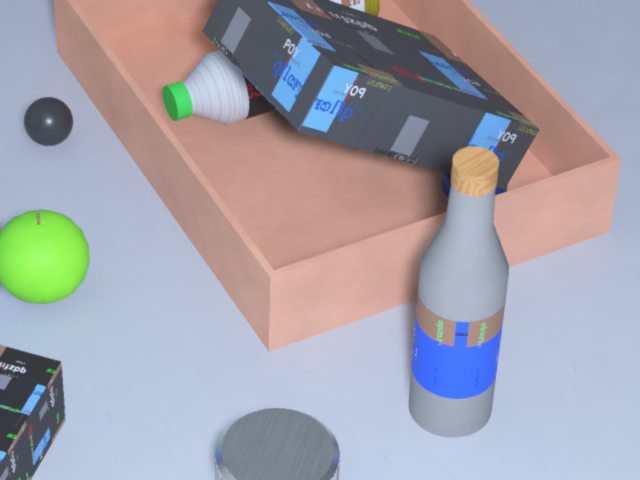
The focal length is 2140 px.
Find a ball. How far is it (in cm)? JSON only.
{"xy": [48, 121], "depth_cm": 170.7}
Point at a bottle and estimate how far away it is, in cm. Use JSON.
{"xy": [460, 306], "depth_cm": 142.6}
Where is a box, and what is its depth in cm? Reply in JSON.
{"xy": [368, 82], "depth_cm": 154.2}
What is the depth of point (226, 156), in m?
1.728
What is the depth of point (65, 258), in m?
1.561
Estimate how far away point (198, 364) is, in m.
1.558
